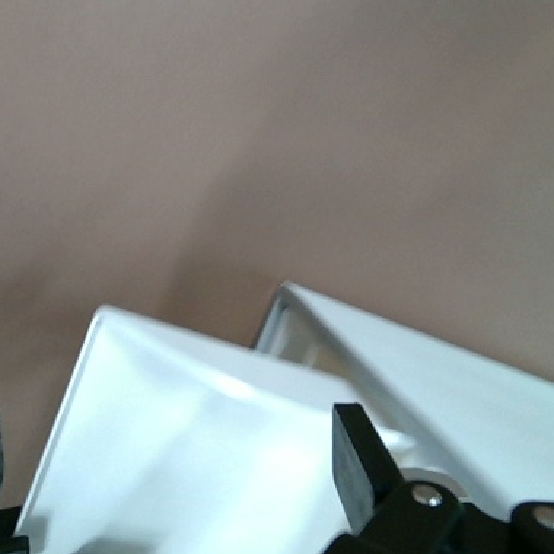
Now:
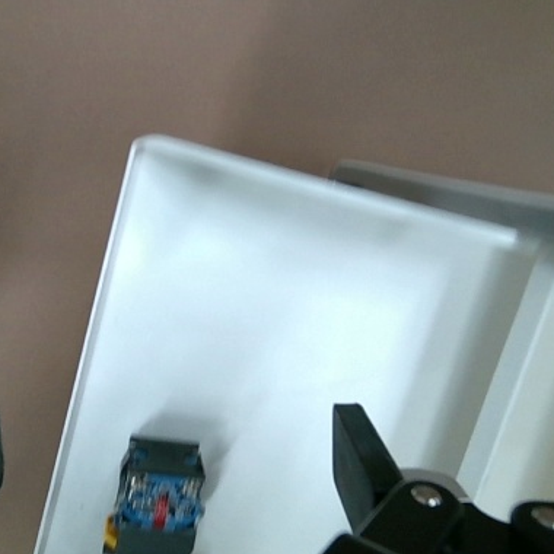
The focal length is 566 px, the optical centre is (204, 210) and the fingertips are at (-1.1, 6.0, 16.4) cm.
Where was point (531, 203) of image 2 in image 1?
[413, 402]
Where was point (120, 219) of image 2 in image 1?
[78, 373]
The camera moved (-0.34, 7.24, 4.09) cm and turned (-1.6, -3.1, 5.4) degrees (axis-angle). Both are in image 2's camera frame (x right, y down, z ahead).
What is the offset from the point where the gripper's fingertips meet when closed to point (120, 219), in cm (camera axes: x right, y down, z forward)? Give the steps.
In image 1: (78, 373)
Lens distortion: small
With the camera's turn undone = (78, 373) rotated by (1.6, 3.1, -5.4) degrees = (125, 364)
Parallax in y = 364 - 219 = 145 px
Pixels from centre = 364 - 210 = 154 px
Depth = (focal length · move down - pixels from centre · move ahead) / parallax = (566 · 7.24 - 154 · 4.09) / 145 = (4097.84 - 629.86) / 145 = 3467.98 / 145 = 23.9 cm
Right of the camera = (x - centre x) · depth / focal length = (120 - 204) · 23.9 / 566 = -3.5 cm
Down from the camera = (y - centre y) · depth / focal length = (219 - 210) · 23.9 / 566 = 0.4 cm
Offset = (right, down, depth) - fingertips = (-3.5, 0.4, 23.9) - (-1.1, 6.0, 16.4) = (-2.4, -5.6, 7.5) cm
Is that point where the fingertips would close? no
